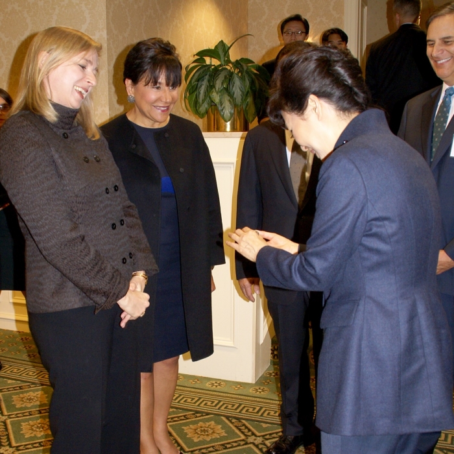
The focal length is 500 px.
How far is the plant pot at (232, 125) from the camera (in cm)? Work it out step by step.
Edges: (204, 121), (247, 121)
True span ≈ 26.7 cm
Span in pixels = 247 - 204 = 43 px
Distance from the camera = focal length * true span / span in pixels = 500 * 26.7 / 43 = 310.5 cm
